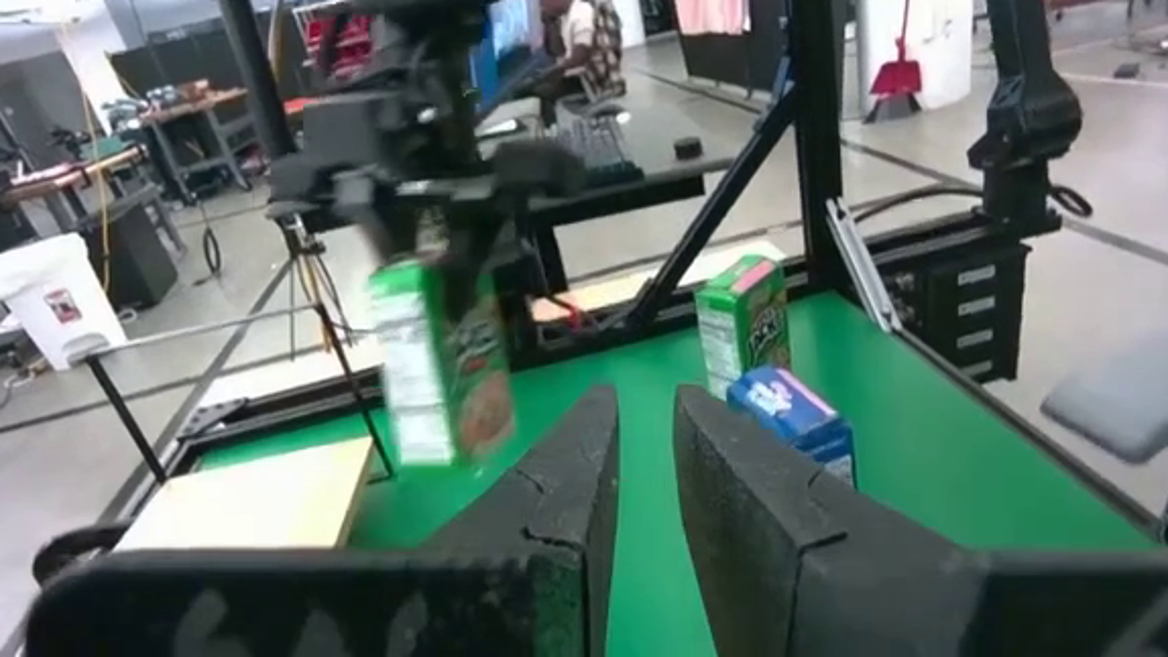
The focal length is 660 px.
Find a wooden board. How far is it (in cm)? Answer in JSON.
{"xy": [279, 501], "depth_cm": 53.0}
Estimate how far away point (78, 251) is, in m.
3.25
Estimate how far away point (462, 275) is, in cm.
38.1
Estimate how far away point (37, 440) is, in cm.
266.7
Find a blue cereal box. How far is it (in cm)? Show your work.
Pixel: (768, 393)
Endpoints: (743, 377), (853, 451)
Span in pixels = sqrt((853 - 743)^2 + (451 - 377)^2) = 133 px
Physical span: about 7.4 cm
Distance = focal length * physical span / span in pixels = 660 * 7.4 / 133 = 36.7 cm
